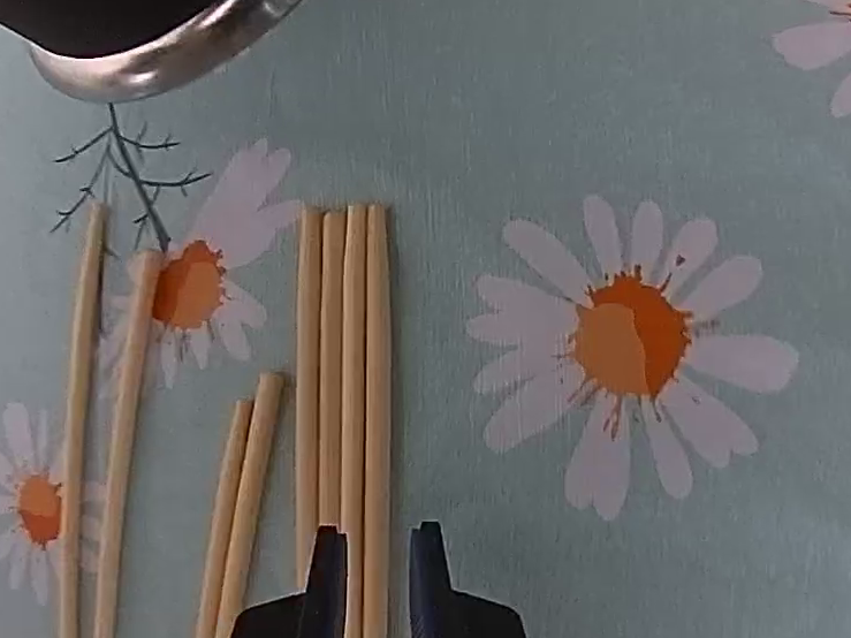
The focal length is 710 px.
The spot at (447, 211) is 0 mm above the table.
